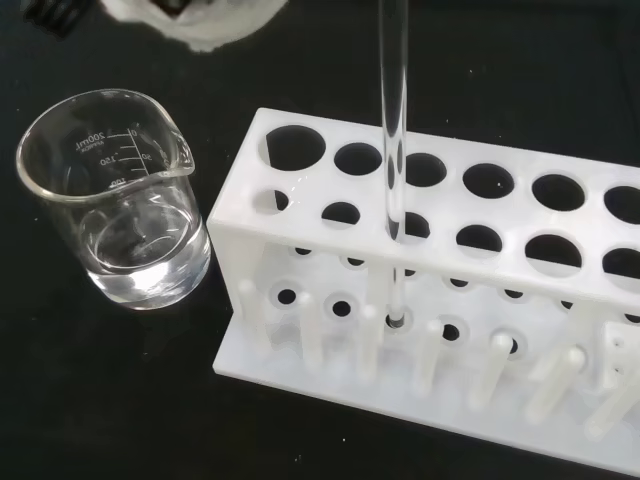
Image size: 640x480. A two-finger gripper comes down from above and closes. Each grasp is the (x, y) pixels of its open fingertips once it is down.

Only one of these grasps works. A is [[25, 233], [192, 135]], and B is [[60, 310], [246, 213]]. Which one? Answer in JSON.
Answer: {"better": "A", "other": "slips"}

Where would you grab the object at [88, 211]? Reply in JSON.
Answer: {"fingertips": [[19, 223], [204, 148]]}

